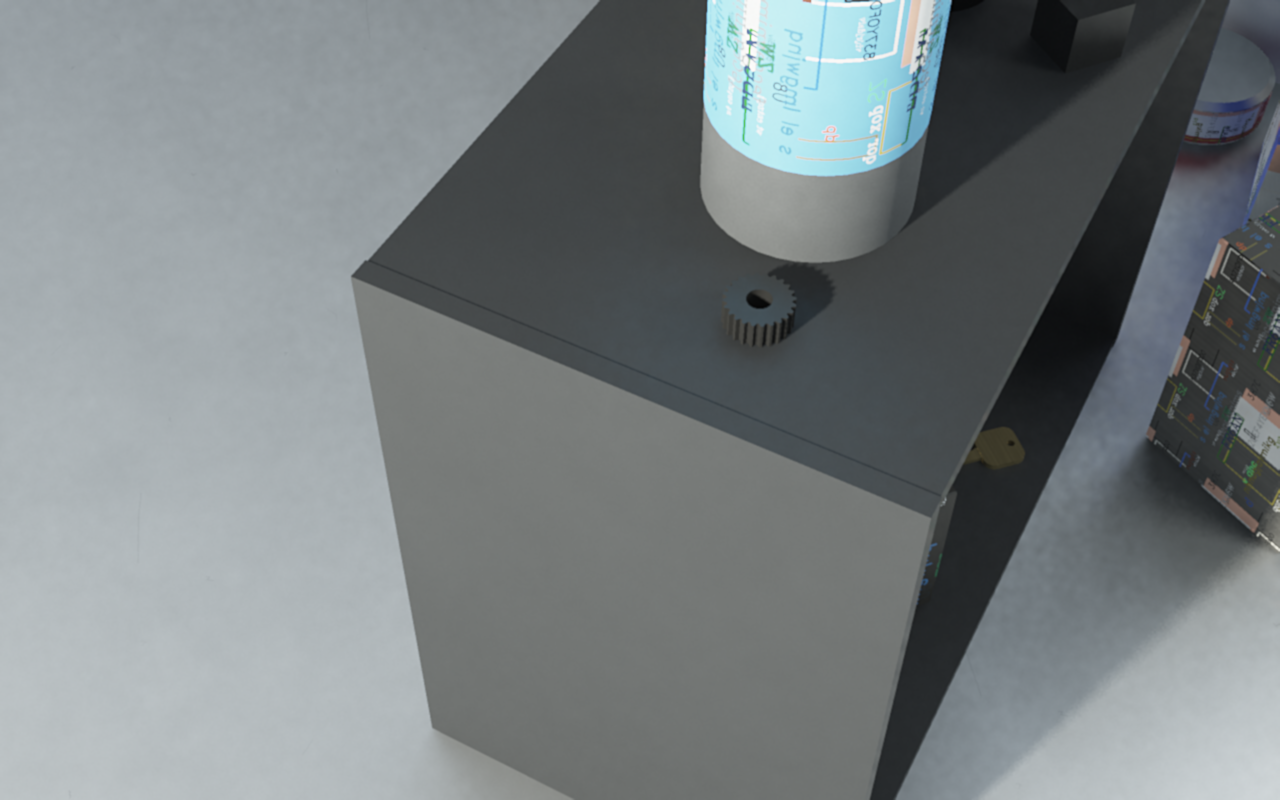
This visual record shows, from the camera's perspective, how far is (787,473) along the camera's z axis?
1.735 feet

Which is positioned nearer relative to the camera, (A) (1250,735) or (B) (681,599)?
(B) (681,599)

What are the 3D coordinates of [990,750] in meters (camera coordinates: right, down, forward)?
(0.166, 0.166, 0.805)

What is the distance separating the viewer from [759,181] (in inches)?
21.93

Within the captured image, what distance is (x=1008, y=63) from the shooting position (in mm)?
645

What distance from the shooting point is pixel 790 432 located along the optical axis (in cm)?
53.1

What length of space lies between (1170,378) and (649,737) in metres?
0.36

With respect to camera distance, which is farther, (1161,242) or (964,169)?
(1161,242)

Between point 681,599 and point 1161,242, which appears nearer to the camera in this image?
point 681,599

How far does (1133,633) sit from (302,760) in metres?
0.41

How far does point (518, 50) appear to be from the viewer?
3.717 feet

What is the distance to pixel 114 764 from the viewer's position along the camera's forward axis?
0.80 metres

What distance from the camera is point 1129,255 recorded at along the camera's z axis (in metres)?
0.92

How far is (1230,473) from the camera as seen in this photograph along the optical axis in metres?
0.88

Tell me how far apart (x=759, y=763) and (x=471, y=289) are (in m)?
0.23

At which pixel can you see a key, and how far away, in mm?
[996, 449], 905 mm

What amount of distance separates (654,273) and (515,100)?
102 millimetres

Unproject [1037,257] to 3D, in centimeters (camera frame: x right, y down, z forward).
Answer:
(13.5, -4.9, 58.0)
